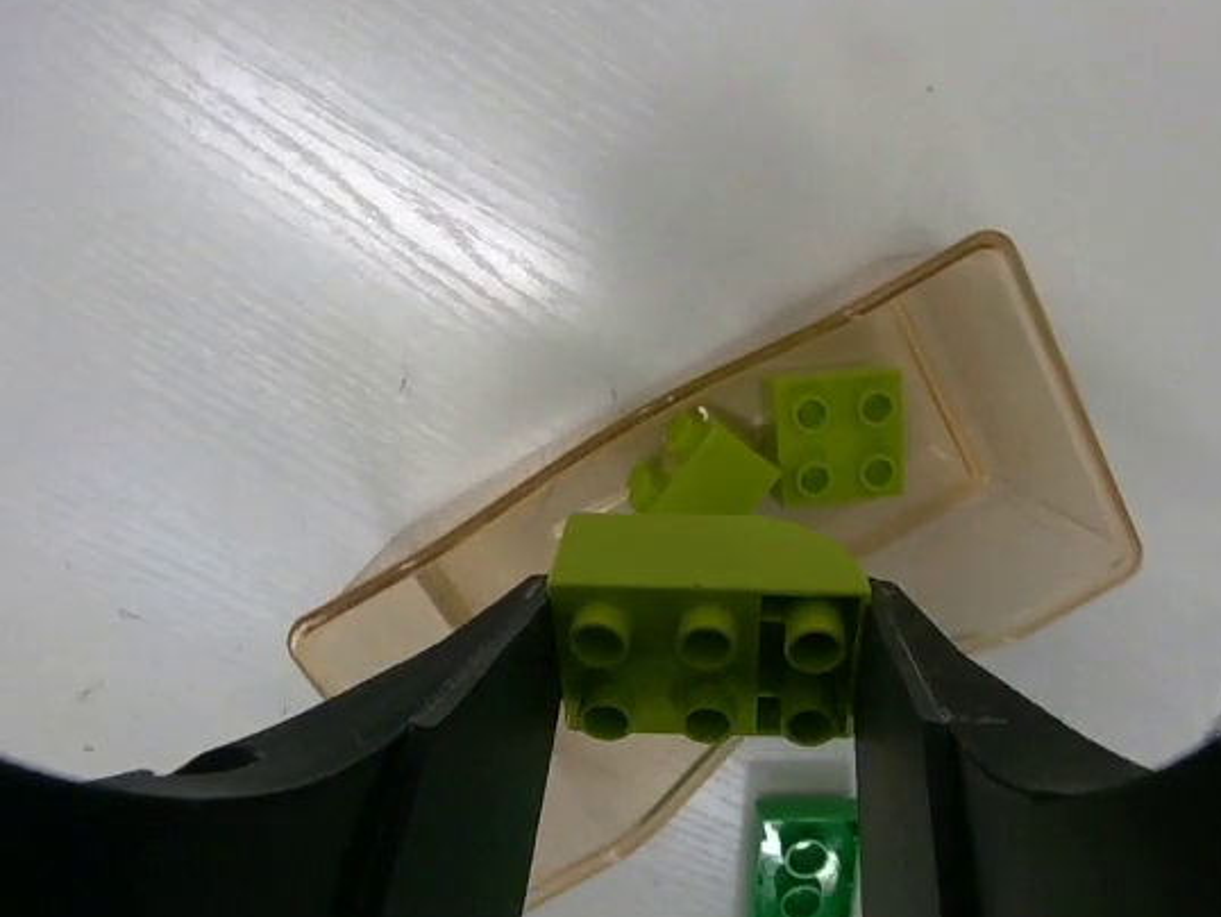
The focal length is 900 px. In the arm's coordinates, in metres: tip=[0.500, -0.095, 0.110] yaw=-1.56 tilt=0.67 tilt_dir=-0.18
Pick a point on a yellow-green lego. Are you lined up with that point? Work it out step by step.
Yellow-green lego: pixel (704, 627)
Going straight down, the gripper lands at: (690, 604)
Error right in the image: about -0.001 m
Error up in the image: about 0.004 m
Image right, in the arm's axes = (cos(yaw), sin(yaw)) = (cos(-1.56), sin(-1.56)) = (0.011, -1.000)
Image up, in the arm's axes = (-sin(yaw), cos(yaw)) = (1.000, 0.011)
Move = error right * image right + error up * image up = -0.001 * (0.011, -1.000) + 0.004 * (1.000, 0.011) = (0.004, 0.001) m
Goal = tip + move = (0.500, -0.095) + (0.004, 0.001) = (0.504, -0.094) m
Length of the move = sqrt(0.004^2 + 0.001^2) = 0.004 m
Lined up (within 0.02 m)? 0.004 < 0.02, so yes
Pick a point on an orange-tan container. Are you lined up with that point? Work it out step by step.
Orange-tan container: pixel (1006, 532)
Going straight down, the gripper lands at: (690, 604)
Error right in the image: about 0.087 m
Error up in the image: about -0.007 m (measured in the arm's xy plane; from this camera angle, the point appears above the landing spot)
Image right, in the arm's axes = (cos(yaw), sin(yaw)) = (cos(-1.56), sin(-1.56)) = (0.011, -1.000)
Image up, in the arm's axes = (-sin(yaw), cos(yaw)) = (1.000, 0.011)
Move = error right * image right + error up * image up = 0.087 * (0.011, -1.000) + (-0.007) * (1.000, 0.011) = (-0.006, -0.087) m
Goal = tip + move = (0.500, -0.095) + (-0.006, -0.087) = (0.494, -0.182) m
Length of the move = sqrt((-0.006)^2 + (-0.087)^2) = 0.087 m
Lined up (within 0.02 m)? 0.087 >= 0.02, so no
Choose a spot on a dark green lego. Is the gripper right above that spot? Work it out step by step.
Dark green lego: pixel (804, 881)
Going straight down, the gripper lands at: (690, 604)
Error right in the image: about 0.043 m
Error up in the image: about -0.118 m
Image right, in the arm's axes = (cos(yaw), sin(yaw)) = (cos(-1.56), sin(-1.56)) = (0.011, -1.000)
Image up, in the arm's axes = (-sin(yaw), cos(yaw)) = (1.000, 0.011)
Move = error right * image right + error up * image up = 0.043 * (0.011, -1.000) + (-0.118) * (1.000, 0.011) = (-0.118, -0.044) m
Goal = tip + move = (0.500, -0.095) + (-0.118, -0.044) = (0.382, -0.139) m
Length of the move = sqrt((-0.118)^2 + (-0.044)^2) = 0.126 m
Lined up (within 0.02 m)? 0.126 >= 0.02, so no
